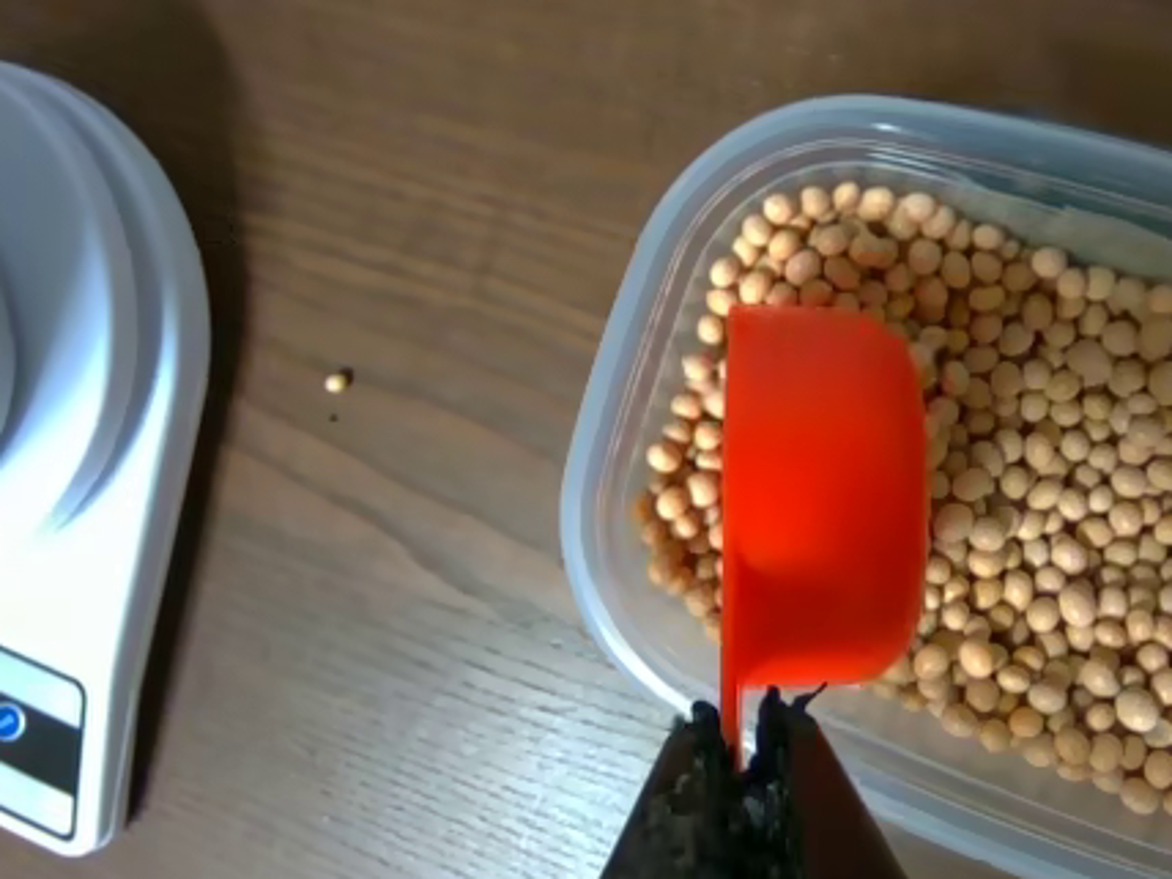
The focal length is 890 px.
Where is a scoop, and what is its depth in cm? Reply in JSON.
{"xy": [822, 406], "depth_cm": 11.7}
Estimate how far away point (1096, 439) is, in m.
0.176
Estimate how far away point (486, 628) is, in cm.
24.8
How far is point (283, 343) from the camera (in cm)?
25.6
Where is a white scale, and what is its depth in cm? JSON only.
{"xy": [31, 321], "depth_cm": 22.6}
